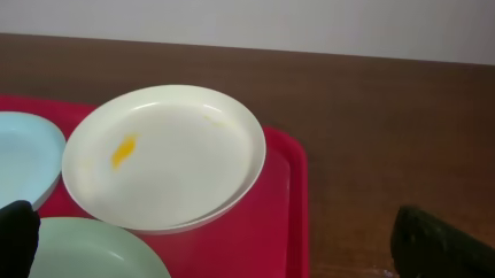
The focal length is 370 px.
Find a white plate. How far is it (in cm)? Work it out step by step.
Position in the image: (163, 156)
Endpoints: (63, 159), (263, 159)
Apparent span = 263 - 63 = 200 px
True span ≈ 18.4 cm
Distance from the camera = focal length × true span / apparent span = 370 × 18.4 / 200 = 34.0 cm
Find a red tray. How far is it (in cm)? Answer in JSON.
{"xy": [242, 254], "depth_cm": 28.1}
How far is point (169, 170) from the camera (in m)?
0.35
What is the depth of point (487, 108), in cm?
48.1
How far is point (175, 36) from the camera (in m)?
0.65
